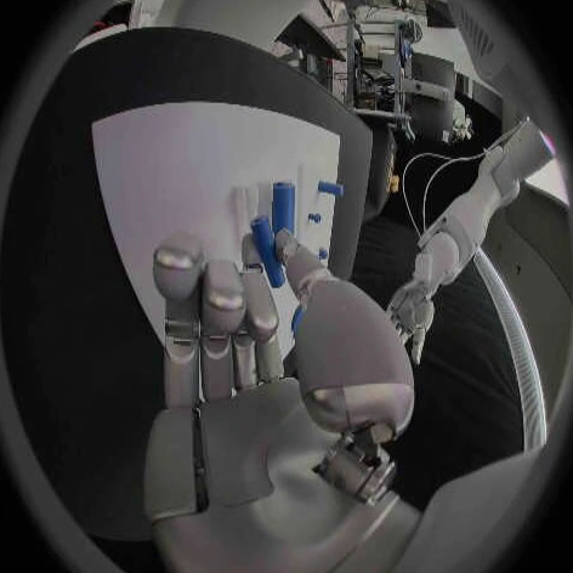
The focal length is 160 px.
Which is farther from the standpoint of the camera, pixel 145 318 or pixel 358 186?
pixel 358 186

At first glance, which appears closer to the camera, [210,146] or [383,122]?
[210,146]

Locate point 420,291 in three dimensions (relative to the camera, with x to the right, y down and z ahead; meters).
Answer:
(0.295, 0.010, 0.288)

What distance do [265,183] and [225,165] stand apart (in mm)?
57

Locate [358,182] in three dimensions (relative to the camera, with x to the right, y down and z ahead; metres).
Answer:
(0.256, -0.294, 0.501)

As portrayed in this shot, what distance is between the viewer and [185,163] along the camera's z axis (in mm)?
103

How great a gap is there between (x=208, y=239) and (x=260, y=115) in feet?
0.406

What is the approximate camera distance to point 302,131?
19.9cm

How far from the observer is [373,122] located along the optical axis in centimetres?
94.9

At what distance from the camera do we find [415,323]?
0.280 metres

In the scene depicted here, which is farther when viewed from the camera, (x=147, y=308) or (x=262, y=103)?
(x=262, y=103)

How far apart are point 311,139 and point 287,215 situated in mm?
135

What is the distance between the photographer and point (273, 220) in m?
0.187

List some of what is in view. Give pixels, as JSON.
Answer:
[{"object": "small blue peg", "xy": [267, 251]}]

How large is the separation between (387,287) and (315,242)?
4.537 ft

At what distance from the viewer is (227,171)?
137 mm

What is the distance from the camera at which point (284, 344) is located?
0.360 m

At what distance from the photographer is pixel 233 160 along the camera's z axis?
137 mm
